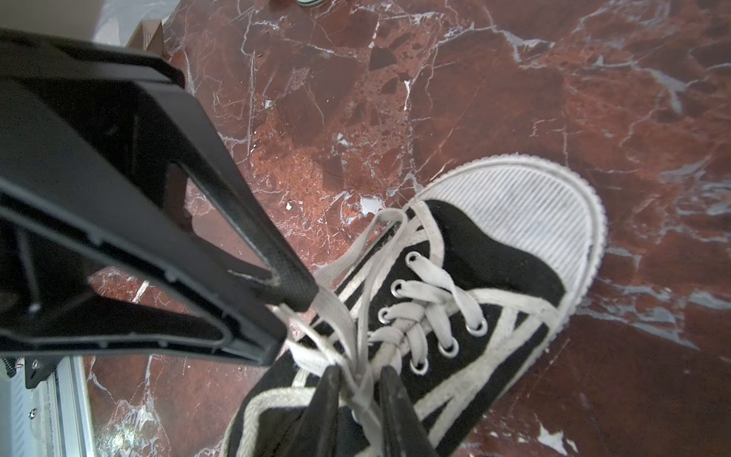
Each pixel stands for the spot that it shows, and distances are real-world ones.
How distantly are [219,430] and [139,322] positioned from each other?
0.177m

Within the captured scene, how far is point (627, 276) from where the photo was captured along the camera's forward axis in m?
0.128

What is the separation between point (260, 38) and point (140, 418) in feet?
1.311

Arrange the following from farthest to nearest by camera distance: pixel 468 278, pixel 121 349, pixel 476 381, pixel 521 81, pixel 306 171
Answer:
1. pixel 306 171
2. pixel 521 81
3. pixel 468 278
4. pixel 476 381
5. pixel 121 349

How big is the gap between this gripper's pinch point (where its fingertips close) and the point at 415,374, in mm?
31

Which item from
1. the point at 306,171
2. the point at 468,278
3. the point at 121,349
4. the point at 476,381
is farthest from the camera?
the point at 306,171

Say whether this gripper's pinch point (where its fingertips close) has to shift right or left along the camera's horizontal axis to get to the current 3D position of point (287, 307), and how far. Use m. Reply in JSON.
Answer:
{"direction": "left", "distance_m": 0.024}

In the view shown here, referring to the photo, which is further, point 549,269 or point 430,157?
point 430,157

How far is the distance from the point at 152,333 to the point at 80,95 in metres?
0.062

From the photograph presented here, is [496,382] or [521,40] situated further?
[521,40]

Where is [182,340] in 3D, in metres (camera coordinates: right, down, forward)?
(-0.049, 0.029, 0.072)

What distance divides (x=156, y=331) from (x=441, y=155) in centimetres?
17.8

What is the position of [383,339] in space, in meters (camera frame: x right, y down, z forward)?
(0.011, 0.042, 0.107)

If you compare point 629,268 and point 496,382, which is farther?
point 629,268

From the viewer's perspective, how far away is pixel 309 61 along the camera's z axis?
0.269 meters

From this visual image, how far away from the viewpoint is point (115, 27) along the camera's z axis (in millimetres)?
466

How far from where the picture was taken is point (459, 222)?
13.2 cm

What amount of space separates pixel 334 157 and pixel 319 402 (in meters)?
0.183

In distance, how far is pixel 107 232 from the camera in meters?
0.052

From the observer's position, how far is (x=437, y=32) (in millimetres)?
212

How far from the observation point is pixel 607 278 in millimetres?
131

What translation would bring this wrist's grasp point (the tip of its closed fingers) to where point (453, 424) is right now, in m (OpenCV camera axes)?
(0.039, 0.021, 0.007)

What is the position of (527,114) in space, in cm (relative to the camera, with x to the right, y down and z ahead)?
(11.1, -7.1, 16.7)

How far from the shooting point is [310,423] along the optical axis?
6.7 cm

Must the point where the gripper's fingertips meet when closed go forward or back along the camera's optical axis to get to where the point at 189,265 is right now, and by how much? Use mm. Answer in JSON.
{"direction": "back", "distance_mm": 34}

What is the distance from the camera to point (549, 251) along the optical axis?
10.9cm

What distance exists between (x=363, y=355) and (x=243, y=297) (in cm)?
5.4
